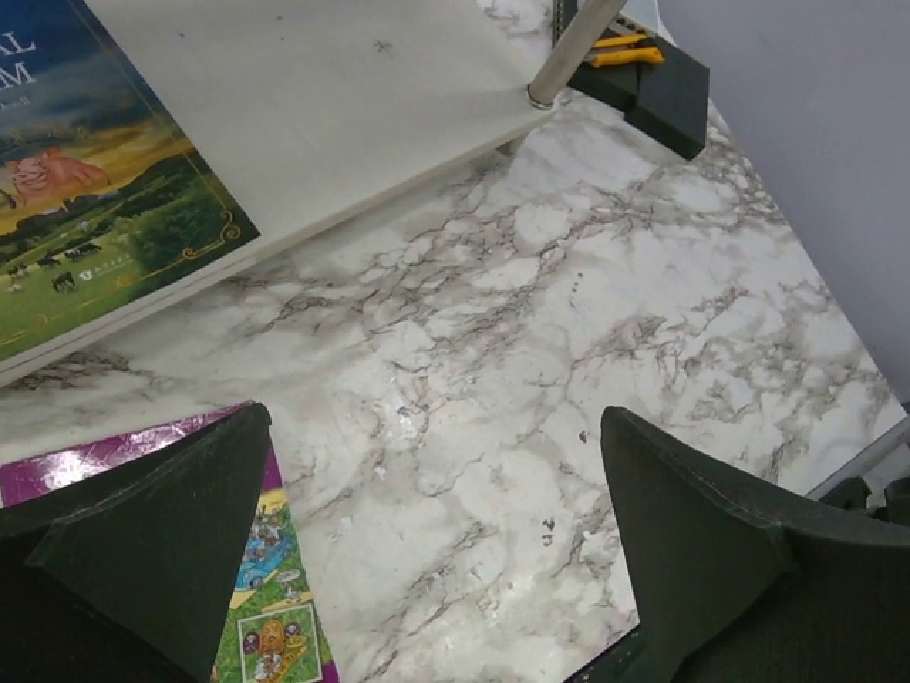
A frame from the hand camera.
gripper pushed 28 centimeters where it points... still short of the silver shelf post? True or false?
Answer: True
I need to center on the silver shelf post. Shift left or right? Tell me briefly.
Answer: I'm going with right.
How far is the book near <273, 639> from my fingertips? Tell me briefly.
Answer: I'd put it at 21.3 centimeters.
